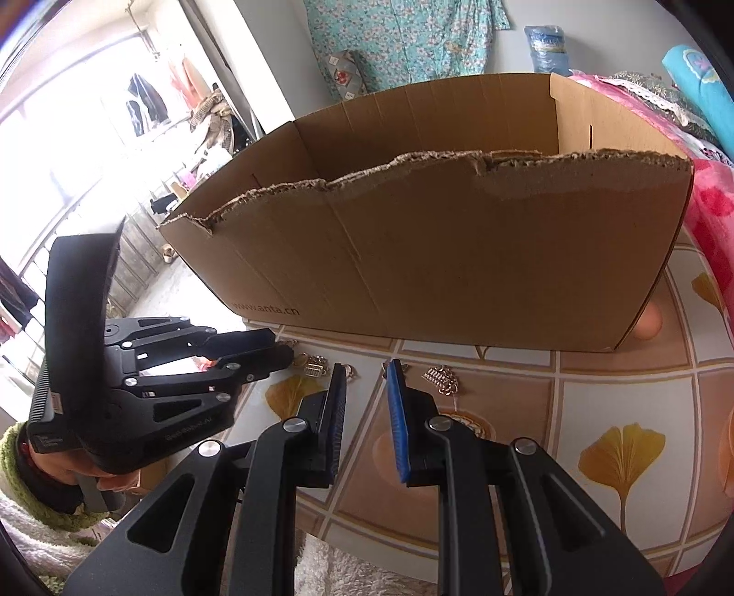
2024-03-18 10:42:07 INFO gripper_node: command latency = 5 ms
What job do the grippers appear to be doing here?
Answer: They seem to be picking up or sorting small metallic trinkets next to a cardboard box.
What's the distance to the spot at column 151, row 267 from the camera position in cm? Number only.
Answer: 191.4
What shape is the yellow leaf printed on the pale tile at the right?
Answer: Fan-shaped, with a thin stem
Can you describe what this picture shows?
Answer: Two black grippers, one held by a hand at the left, reach toward small shiny trinkets on a tile-patterned surface in front of an open cardboard box, with hanging clothes and a bright window behind.
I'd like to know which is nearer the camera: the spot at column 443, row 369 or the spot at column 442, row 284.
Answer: spot at column 442, row 284
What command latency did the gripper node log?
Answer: 5 ms
